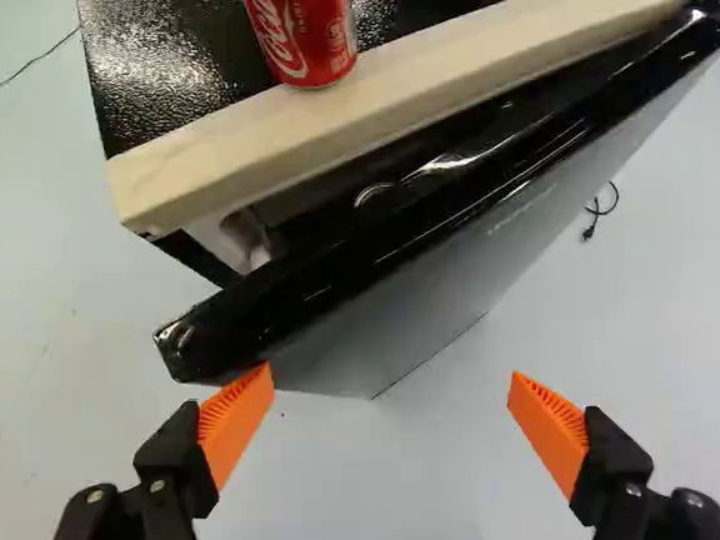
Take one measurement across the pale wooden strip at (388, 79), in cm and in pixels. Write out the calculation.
Real size ≈ 5.7 cm
Opposite edges: (375, 49), (411, 131)
Apparent size = √((411 - 375)² + (131 - 49)²) = 90 px
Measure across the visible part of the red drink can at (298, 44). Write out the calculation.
Real size ≈ 5.5 cm
Opposite edges: (260, 44), (355, 44)
Apparent size = 355 - 260 = 95 px
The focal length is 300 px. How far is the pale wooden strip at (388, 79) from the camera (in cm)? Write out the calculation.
Distance = focal length × real size / apparent size = 300 × 5.7 / 90 = 19.0 cm
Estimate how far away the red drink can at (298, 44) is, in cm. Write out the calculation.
Distance = focal length × real size / apparent size = 300 × 5.5 / 95 = 17.4 cm
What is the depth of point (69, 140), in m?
1.24
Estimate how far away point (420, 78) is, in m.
0.19
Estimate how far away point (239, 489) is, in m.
0.81
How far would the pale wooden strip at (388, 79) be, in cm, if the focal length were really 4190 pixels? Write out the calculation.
Distance = focal length × real size / apparent size = 4190 × 5.7 / 90 = 265.4 cm
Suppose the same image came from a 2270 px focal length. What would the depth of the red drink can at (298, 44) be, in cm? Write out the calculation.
Distance = focal length × real size / apparent size = 2270 × 5.5 / 95 = 131.4 cm
